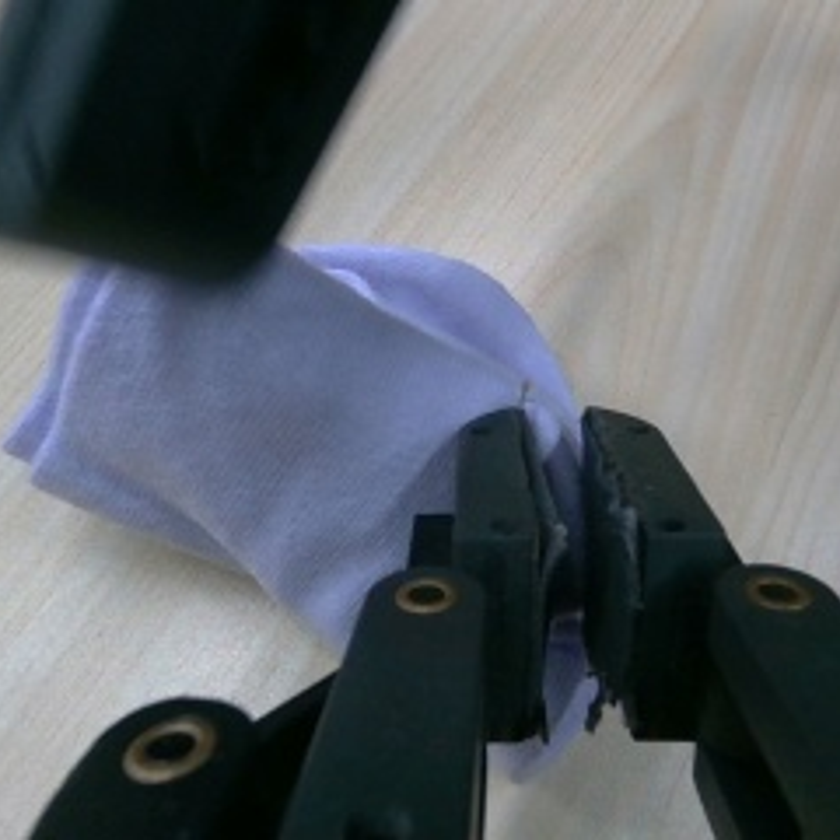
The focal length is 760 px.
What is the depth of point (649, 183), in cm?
17.3
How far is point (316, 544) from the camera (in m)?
0.099
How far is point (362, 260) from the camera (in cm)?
11.1
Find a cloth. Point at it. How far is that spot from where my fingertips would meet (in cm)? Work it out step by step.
Where the fingertips would meet: pixel (558, 470), depth ≈ 11.4 cm
Cloth: pixel (278, 421), depth ≈ 9.7 cm
Ahead = object depth − fingertip depth = 9.7 − 11.4 = -1.7 cm
Right of the fingertips ≈ -3.7 cm
Down from the fingertips ≈ -0.7 cm
Straight-line distance = √(ahead² + right² + down²) = √((-1.7)² + (-3.7)² + (-0.7)²) = 4.1 cm
